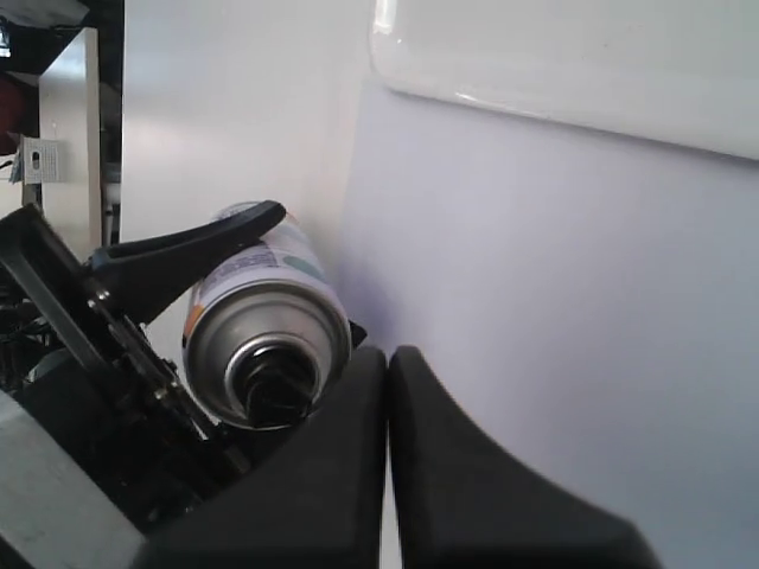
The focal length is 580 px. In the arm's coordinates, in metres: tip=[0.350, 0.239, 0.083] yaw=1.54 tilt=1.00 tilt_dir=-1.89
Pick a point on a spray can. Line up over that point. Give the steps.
Spray can: pixel (267, 328)
Spot straight below the gripper: (659, 354)
Offset right in the picture ≈ -0.090 m
Offset up in the picture ≈ -0.001 m
Picture right, in the arm's axes = (cos(yaw), sin(yaw)) = (cos(1.54), sin(1.54)) = (0.031, 1.000)
Picture up, in the arm's axes = (-sin(yaw), cos(yaw)) = (-1.000, 0.031)
Move = offset right × picture right + offset up × picture up = -0.090 × (0.031, 1.000) + (-0.001) × (-1.000, 0.031) = (-0.002, -0.090) m
New position = tip + move = (0.350, 0.239) + (-0.002, -0.090) = (0.348, 0.149) m
Length of the move = √((-0.002)² + (-0.090)²) = 0.090 m
Lined up before moving (within 0.02 m)? 0.090 ≥ 0.02, so no
